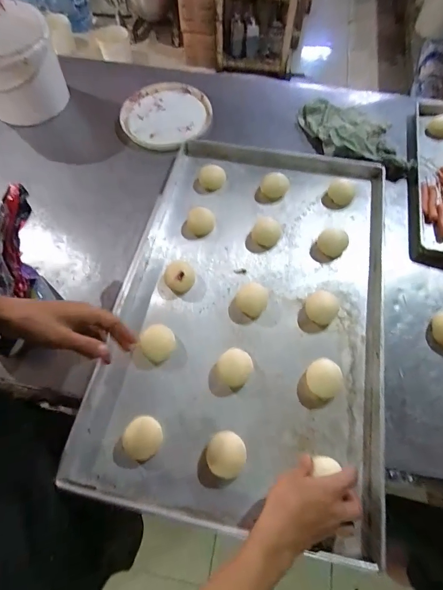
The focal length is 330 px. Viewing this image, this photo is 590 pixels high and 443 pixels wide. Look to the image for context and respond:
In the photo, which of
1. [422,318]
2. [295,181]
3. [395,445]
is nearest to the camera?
[395,445]

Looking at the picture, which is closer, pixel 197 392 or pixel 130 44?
pixel 197 392

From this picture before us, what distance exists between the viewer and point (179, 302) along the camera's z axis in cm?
59.7

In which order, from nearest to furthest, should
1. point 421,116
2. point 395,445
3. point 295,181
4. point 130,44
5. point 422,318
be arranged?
1. point 395,445
2. point 422,318
3. point 295,181
4. point 421,116
5. point 130,44

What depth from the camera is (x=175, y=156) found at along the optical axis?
30.48 inches

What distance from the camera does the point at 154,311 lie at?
590 millimetres

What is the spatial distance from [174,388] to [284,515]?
0.801ft

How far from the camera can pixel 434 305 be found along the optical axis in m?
0.607

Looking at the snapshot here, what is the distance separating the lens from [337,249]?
24.57 inches

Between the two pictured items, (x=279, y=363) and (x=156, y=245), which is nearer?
(x=279, y=363)

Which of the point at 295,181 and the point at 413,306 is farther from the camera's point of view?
the point at 295,181

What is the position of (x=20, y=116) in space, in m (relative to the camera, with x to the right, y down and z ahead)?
(-0.492, -0.436, 0.801)

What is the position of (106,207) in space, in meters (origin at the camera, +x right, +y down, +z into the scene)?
(-0.266, -0.204, 0.760)

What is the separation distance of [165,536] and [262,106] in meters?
1.377

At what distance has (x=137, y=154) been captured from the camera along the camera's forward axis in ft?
2.601

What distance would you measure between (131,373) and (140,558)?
907 mm

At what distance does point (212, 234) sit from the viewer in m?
0.667

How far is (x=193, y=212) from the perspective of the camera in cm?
66.2

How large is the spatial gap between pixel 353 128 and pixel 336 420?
0.626 m

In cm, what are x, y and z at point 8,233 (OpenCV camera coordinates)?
(-33.8, -9.7, 52.0)

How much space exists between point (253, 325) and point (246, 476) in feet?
0.773

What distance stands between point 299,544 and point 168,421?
0.241m

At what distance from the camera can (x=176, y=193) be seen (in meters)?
0.706
